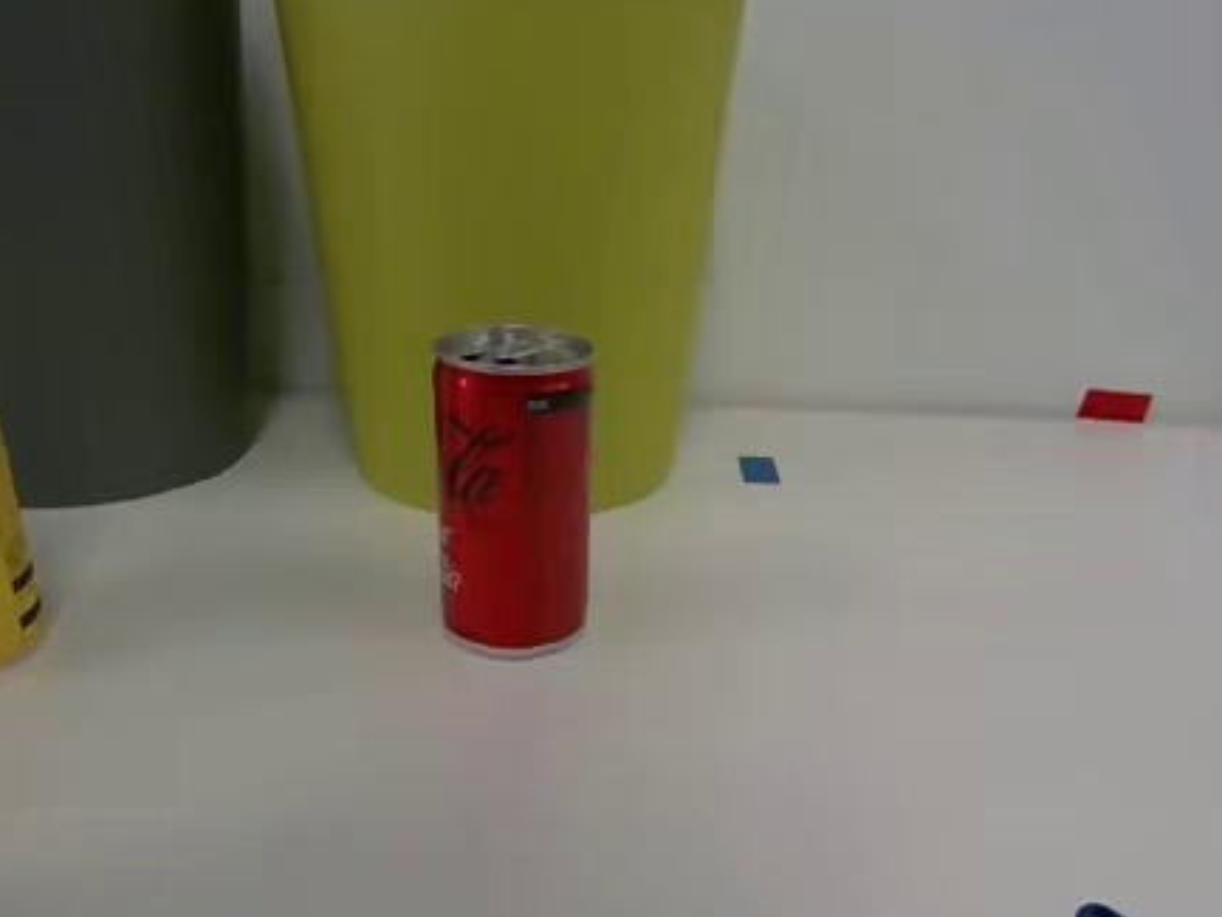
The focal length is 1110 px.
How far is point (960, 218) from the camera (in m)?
0.622
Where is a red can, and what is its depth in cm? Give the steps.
Pixel: (512, 430)
Edges: (513, 325), (513, 653)
Size in the image = 653 - 325 = 328 px
Actual size ~ 11.2 cm
Depth = focal length * actual size / size in the image = 1110 * 11.2 / 328 = 37.9 cm
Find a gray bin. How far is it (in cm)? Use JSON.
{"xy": [117, 71], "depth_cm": 41.2}
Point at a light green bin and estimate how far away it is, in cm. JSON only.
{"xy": [455, 128], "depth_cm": 40.7}
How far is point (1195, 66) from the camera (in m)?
0.587
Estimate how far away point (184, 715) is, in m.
0.351
